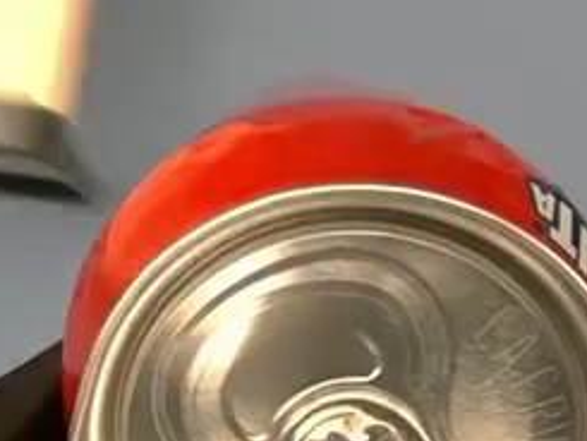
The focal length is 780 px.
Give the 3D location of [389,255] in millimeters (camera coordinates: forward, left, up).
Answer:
(79, -10, -4)

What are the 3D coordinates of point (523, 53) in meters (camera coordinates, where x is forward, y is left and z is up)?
(0.450, -0.131, 0.095)

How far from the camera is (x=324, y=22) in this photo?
0.418 meters

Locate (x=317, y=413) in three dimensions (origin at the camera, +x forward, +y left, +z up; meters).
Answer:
(0.082, -0.002, -0.020)

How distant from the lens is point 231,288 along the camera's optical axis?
0.260 feet

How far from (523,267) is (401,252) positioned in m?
0.012

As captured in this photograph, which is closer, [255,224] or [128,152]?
[255,224]

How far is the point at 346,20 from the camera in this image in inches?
16.58

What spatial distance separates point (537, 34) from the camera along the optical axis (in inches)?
17.83

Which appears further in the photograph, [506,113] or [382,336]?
[506,113]

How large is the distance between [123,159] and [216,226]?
320 mm

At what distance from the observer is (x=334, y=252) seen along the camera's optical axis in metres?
0.079

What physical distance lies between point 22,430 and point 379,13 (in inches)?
15.06

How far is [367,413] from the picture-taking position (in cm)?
8.2

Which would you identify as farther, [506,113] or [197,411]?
[506,113]

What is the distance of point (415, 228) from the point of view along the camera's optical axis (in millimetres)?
78

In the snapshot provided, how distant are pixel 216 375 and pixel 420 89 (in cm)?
36.9

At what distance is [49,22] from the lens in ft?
0.760

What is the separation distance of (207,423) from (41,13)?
18.4 cm

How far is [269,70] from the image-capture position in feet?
1.339

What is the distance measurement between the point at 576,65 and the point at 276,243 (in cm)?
42.5
